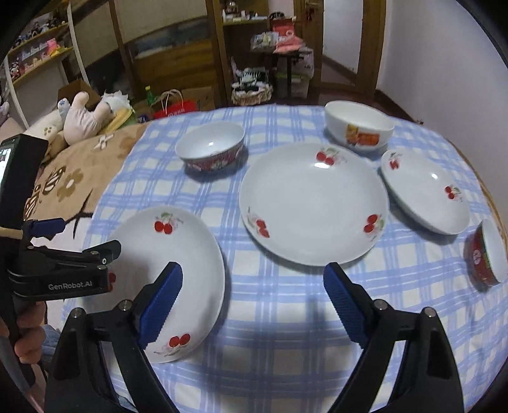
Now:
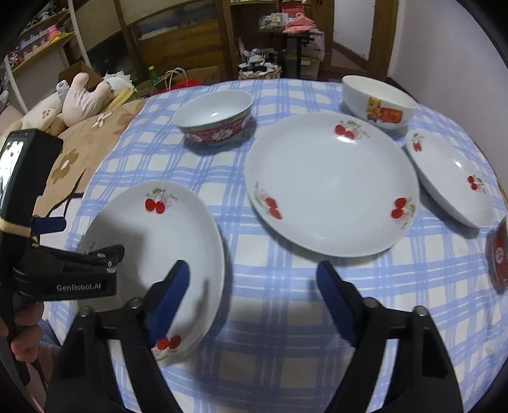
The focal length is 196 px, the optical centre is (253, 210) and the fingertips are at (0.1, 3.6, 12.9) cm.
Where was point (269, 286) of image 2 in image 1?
[260, 291]
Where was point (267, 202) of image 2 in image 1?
[257, 224]
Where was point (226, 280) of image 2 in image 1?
[226, 288]
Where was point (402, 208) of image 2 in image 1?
[373, 223]
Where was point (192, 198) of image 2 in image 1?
[196, 220]
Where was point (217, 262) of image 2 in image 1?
[219, 274]
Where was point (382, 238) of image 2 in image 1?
[355, 249]
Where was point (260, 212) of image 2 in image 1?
[252, 232]
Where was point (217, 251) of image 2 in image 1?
[218, 265]
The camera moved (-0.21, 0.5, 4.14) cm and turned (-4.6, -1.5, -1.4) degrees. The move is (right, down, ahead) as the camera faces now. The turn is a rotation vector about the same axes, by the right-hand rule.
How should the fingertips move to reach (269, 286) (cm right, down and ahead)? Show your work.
Same point in image 1: (260, 291)
Lens distortion: too large to triangulate
Depth by eye ≈ 15.3 cm
Right of the camera ≈ 1.3 cm
Down from the camera ≈ 6.2 cm
Offset = (right, down, depth) - fingertips = (1.3, 6.2, 15.3) - (0.1, 3.6, 12.9) = (1.2, 2.6, 2.4) cm
Would closing now pinch that exact spot? no
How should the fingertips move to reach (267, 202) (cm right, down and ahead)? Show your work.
Same point in image 1: (257, 224)
Lens distortion: small
Without the rotation = (257, 224) rotated by (4.6, 1.5, 1.4) degrees = (262, 208)
Parallax in y = 208 - 202 = 6 px, too small to triangulate
Depth by eye ≈ 18.1 cm
Right of the camera = (x - centre x) × depth / focal length = (267 - 253) × 18.1 / 196 = 1.3 cm
Down from the camera = (y - centre y) × depth / focal length = (202 - 210) × 18.1 / 196 = -0.7 cm
Offset = (right, down, depth) - fingertips = (1.3, -0.7, 18.1) - (0.1, 3.6, 12.9) = (1.2, -4.3, 5.2) cm
Would closing now pinch that exact spot? no
